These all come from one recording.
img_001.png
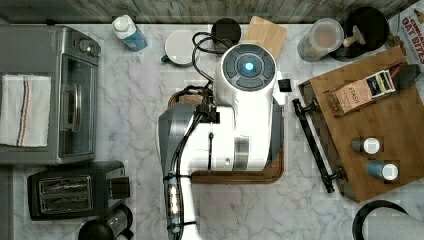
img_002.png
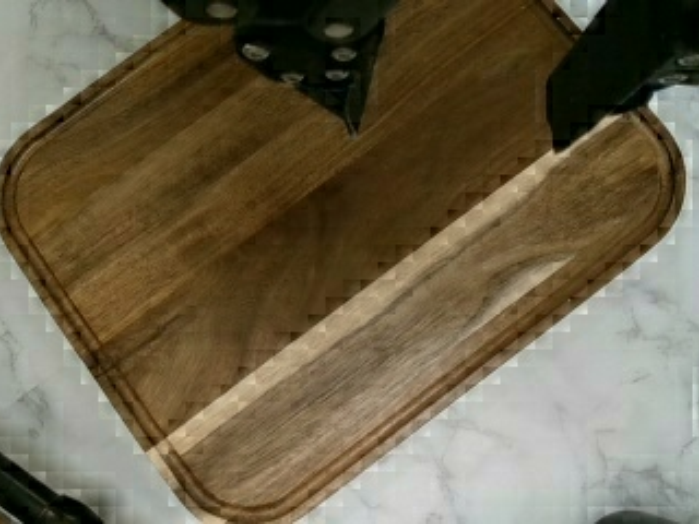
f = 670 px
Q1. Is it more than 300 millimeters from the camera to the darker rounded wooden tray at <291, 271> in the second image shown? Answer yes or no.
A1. Yes.

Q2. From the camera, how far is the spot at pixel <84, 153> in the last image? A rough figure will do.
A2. 454 millimeters.

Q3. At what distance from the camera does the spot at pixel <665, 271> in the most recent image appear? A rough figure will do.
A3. 451 millimeters.

